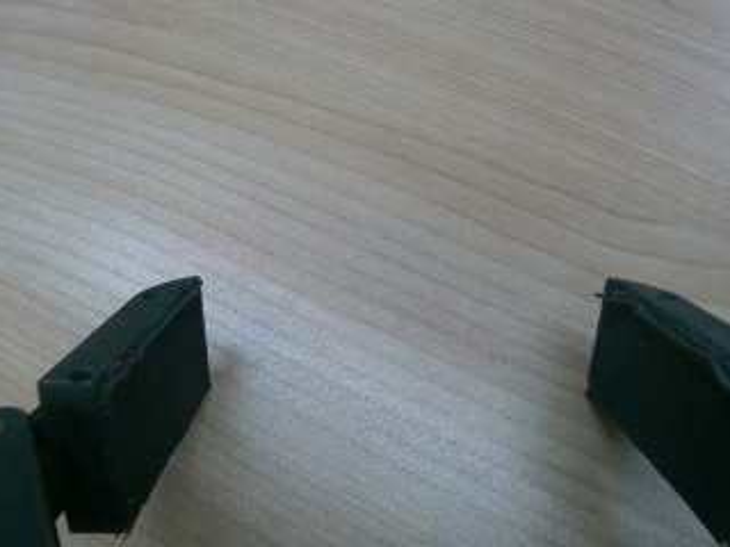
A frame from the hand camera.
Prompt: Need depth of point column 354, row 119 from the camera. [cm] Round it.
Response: 14 centimeters

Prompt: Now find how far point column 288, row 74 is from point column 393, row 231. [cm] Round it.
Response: 6 centimeters

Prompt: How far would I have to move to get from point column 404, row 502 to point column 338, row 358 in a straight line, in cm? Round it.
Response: 3 centimeters

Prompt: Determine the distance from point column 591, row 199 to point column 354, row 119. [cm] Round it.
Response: 7 centimeters

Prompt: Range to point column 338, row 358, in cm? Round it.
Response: 10 centimeters

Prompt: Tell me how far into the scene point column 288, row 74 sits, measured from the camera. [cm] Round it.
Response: 15 centimeters

